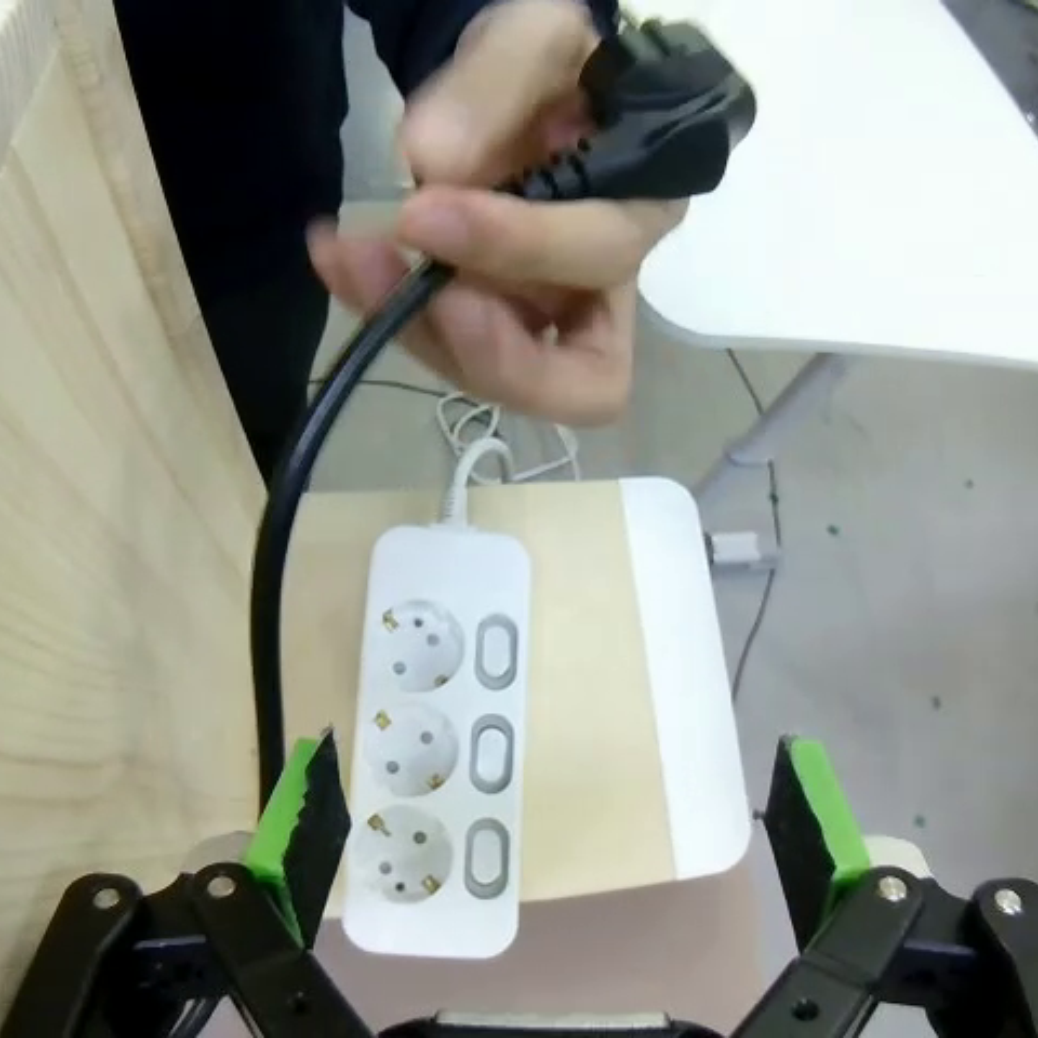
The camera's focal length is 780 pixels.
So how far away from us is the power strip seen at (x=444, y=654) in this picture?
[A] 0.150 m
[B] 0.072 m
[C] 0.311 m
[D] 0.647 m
[C]
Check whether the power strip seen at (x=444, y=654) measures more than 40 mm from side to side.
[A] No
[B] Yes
[B]
